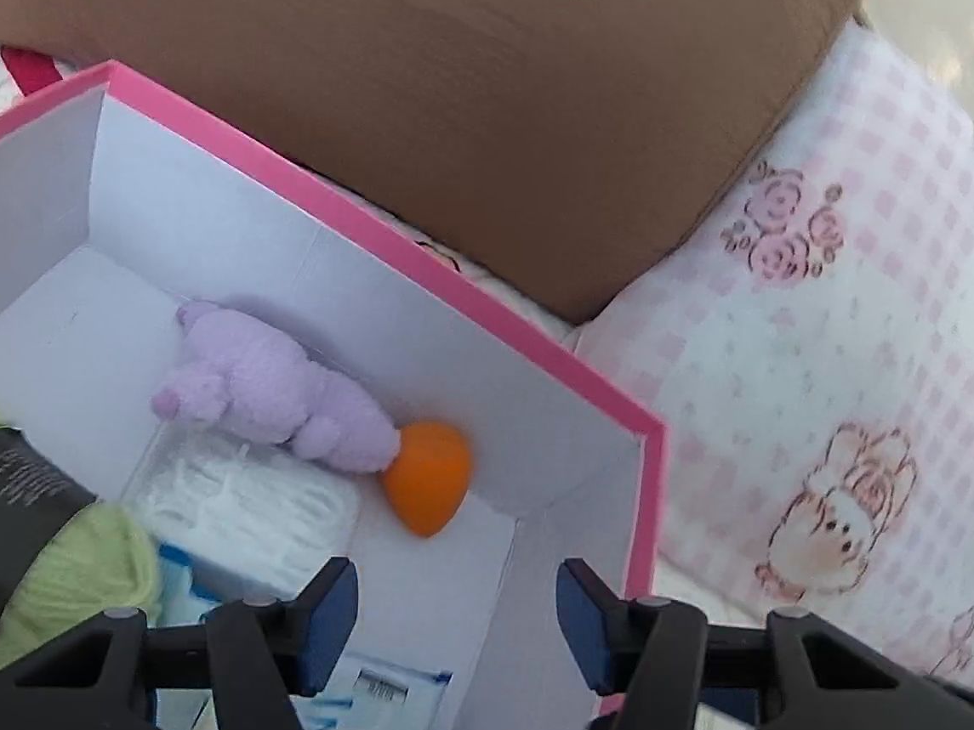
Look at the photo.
Q1. I want a half-size crop that excludes the purple plush toy at (245,376). Which half do I discard, right or left?
A1. left

Q2. Which one, the orange makeup sponge at (425,484) or the purple plush toy at (245,376), is not the rightmost of the two?
A2. the purple plush toy

Q3. Swinging the camera right or left would put the pink checked pillow at (883,381) closer to the centre of view. Which is it?
A3. right

